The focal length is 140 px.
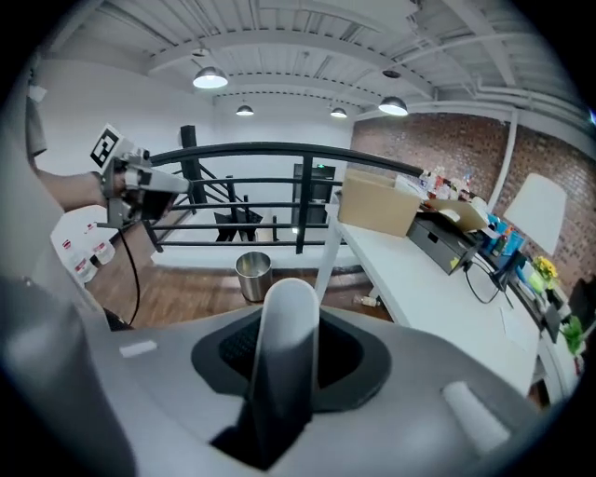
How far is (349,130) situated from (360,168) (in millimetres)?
1838

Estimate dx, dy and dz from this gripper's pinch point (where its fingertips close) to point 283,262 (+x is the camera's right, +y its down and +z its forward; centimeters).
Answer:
(-8.0, 19.1, 114.8)

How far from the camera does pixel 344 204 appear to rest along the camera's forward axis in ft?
1.293

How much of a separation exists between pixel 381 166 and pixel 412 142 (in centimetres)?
338.7

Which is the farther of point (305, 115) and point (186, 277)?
point (305, 115)

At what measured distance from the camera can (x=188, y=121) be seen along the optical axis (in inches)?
108.19

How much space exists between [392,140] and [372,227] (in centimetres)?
471.7

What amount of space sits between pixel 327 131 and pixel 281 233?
16.188 feet

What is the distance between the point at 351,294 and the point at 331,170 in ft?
20.850

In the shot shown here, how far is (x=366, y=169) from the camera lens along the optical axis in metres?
4.678

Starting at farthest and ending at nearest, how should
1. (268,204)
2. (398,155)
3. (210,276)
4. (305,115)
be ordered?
1. (305,115)
2. (398,155)
3. (210,276)
4. (268,204)

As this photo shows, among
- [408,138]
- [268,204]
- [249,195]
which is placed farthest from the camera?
[249,195]

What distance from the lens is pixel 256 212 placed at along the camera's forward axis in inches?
275.41

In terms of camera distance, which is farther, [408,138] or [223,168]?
[223,168]

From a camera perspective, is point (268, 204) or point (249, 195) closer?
point (268, 204)

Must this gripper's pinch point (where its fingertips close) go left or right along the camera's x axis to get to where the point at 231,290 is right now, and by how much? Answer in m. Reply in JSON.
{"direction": "left", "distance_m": 0.496}

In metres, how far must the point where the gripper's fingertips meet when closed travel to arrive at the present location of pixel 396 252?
0.352

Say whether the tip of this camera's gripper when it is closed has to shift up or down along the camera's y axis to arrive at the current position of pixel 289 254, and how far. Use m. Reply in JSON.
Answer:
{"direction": "down", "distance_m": 0.124}

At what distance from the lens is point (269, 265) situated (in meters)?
1.011

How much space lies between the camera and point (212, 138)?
430.7 cm

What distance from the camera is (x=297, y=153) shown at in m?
0.804

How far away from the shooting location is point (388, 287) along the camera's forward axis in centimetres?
23.3

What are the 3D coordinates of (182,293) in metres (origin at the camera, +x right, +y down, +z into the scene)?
(-0.940, 0.491, 0.969)

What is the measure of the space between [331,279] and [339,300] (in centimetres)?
20.8

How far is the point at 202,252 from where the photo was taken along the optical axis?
124.3 centimetres

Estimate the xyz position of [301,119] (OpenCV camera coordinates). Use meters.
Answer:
(0.316, -4.524, 4.650)

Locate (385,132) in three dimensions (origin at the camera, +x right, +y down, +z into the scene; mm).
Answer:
(2868, -3198, 3393)
